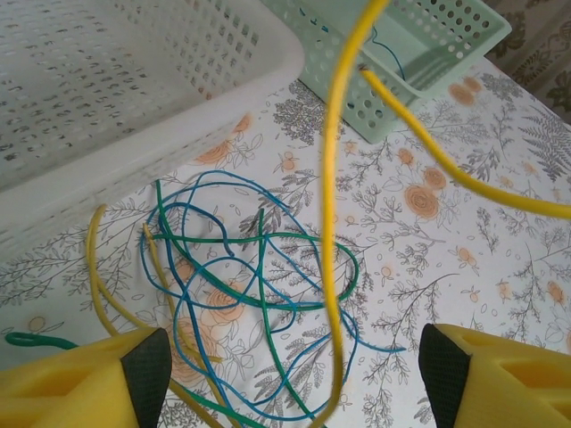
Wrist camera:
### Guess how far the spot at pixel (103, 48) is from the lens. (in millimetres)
317 mm.

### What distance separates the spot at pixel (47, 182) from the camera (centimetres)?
14.4 cm.

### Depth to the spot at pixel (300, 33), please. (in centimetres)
34.0 cm.

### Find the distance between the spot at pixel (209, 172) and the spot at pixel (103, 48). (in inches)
6.3 in.

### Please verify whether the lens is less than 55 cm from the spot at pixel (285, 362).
Yes.

